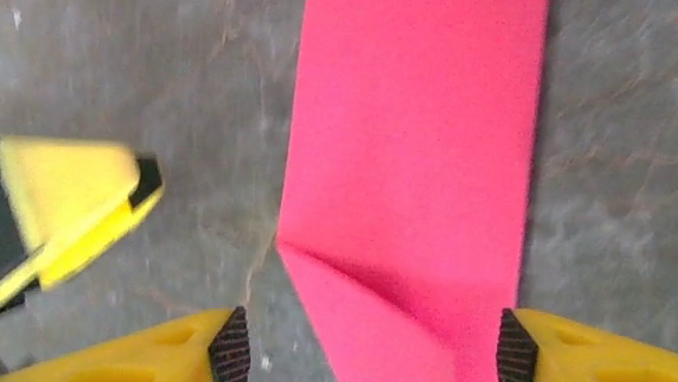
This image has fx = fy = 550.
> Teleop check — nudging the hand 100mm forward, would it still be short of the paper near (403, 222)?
No.
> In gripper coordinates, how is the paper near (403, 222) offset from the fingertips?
Right by 9mm, down by 26mm and forward by 70mm.
